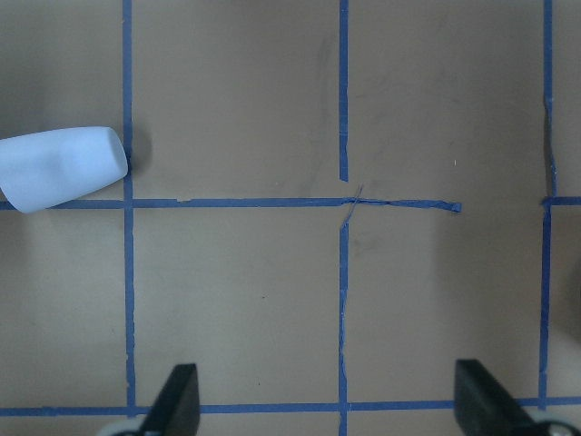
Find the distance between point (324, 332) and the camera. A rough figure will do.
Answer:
I'd estimate 49 centimetres.
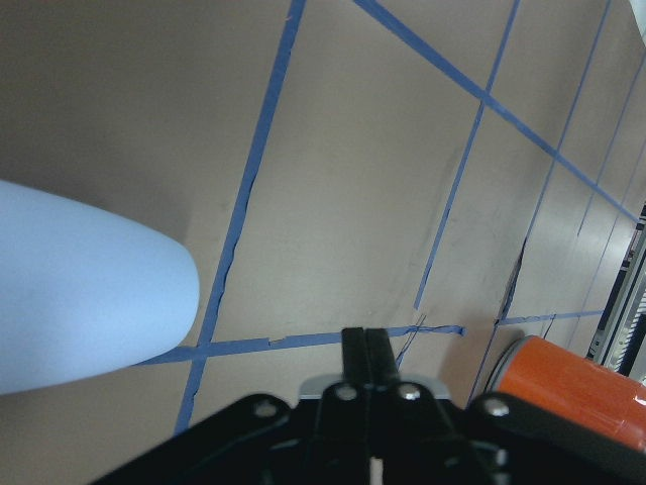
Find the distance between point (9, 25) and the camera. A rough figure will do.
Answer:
I'd estimate 18 centimetres.
